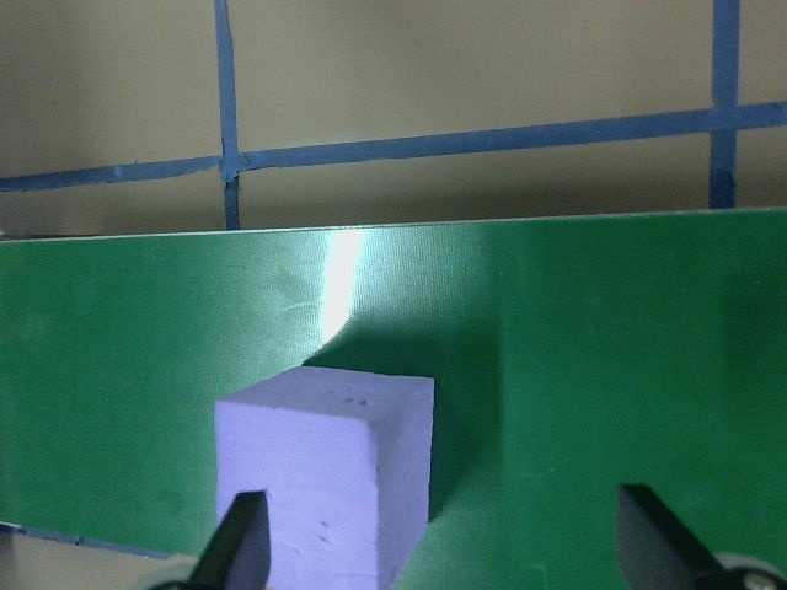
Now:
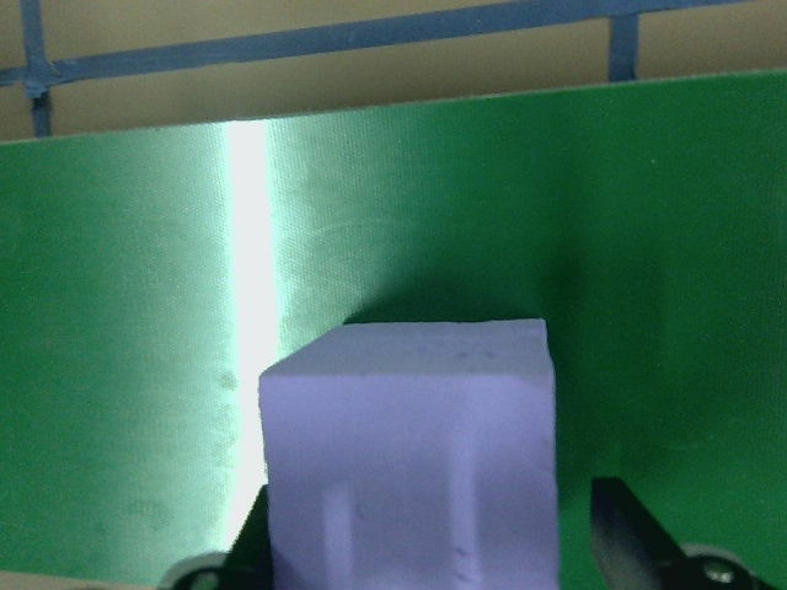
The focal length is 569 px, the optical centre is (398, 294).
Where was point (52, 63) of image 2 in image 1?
[242, 153]
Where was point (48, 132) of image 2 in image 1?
[234, 209]
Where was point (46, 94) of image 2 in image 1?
[236, 177]
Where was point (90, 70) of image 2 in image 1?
[273, 160]
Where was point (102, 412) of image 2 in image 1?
hidden
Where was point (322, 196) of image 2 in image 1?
[481, 282]
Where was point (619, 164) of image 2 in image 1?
[723, 270]
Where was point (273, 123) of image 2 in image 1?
[445, 227]
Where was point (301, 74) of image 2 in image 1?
[446, 169]
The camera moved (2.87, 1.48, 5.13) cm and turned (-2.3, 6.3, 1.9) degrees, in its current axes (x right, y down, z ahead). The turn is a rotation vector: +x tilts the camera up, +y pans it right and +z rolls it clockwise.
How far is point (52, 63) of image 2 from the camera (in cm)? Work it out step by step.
Same point in image 1: (242, 153)
Lens distortion: small
Corrected for the turn = (242, 153) rotated by (2.3, -6.3, -1.9) degrees = (165, 129)
Shift in x = 165 - 52 = 113 px
Pixels from centre = 165 - 398 = -233 px
Depth = (focal length · move right - pixels from centre · move ahead) / shift = (569 · 2.87 - (-233) · 5.13) / 113 = (1633.03 - (-1195.29)) / 113 = 2828.32 / 113 = 25.0 cm
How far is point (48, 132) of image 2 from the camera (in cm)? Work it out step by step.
Same point in image 1: (234, 209)
Lens distortion: small
Corrected for the turn = (234, 209) rotated by (2.3, -6.3, -1.9) degrees = (159, 188)
Shift in x = 159 - 48 = 111 px
Pixels from centre = 159 - 398 = -239 px
Depth = (focal length · move right - pixels from centre · move ahead) / shift = (569 · 2.87 - (-239) · 5.13) / 111 = (1633.03 - (-1226.07)) / 111 = 2859.1 / 111 = 25.8 cm
